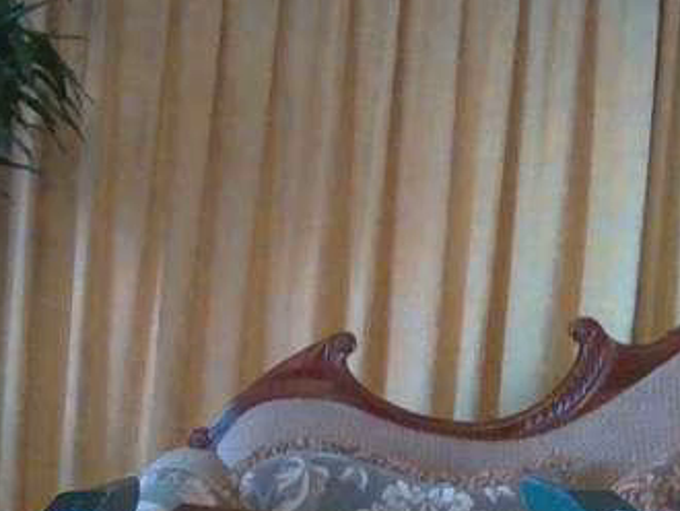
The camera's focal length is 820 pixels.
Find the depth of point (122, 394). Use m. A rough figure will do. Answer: approximately 2.5 m
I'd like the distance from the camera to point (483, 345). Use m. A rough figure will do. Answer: approximately 2.4 m
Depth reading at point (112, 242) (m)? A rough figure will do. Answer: approximately 2.5 m
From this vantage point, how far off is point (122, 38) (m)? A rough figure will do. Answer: approximately 2.5 m
